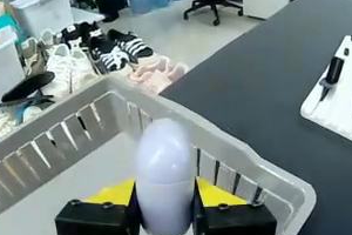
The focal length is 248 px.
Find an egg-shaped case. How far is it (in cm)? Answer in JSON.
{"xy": [166, 180], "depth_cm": 8.3}
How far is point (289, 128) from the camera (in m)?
0.277
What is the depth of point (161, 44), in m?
2.255
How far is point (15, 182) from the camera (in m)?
0.225
